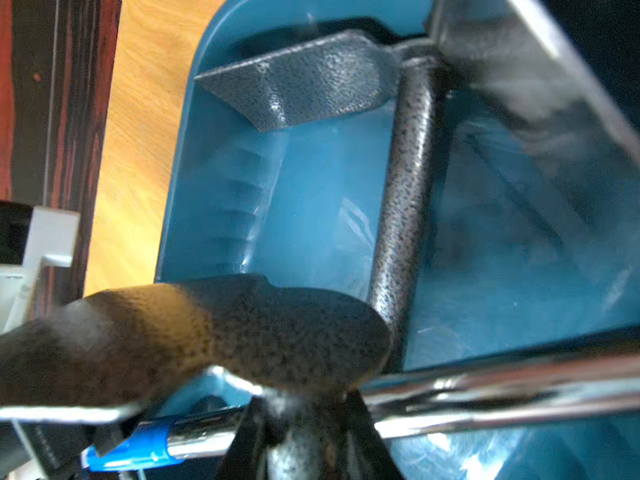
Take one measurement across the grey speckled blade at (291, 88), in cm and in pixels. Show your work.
Real size: about 9.4 cm
Edges: (232, 106), (399, 58)
Apparent size = sqrt((399 - 232)^2 + (106 - 58)^2) = 174 px
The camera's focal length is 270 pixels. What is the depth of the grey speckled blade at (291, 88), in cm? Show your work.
Depth = focal length * real size / apparent size = 270 * 9.4 / 174 = 14.6 cm
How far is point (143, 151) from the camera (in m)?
0.328
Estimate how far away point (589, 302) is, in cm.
11.9
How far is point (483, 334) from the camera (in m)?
0.142
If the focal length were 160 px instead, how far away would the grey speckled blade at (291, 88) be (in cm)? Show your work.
Depth = focal length * real size / apparent size = 160 * 9.4 / 174 = 8.6 cm
